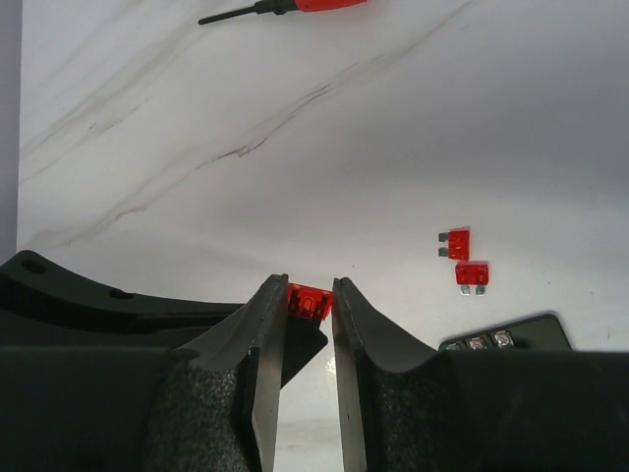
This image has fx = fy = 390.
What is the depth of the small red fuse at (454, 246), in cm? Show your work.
Actual size: about 1.9 cm
Edge pixels: (454, 229), (454, 260)
Size in the image = 260 - 229 = 31 px
Depth = focal length * actual size / size in the image = 390 * 1.9 / 31 = 23.9 cm
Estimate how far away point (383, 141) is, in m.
0.259
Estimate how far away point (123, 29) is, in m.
0.388
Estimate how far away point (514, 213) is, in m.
0.223
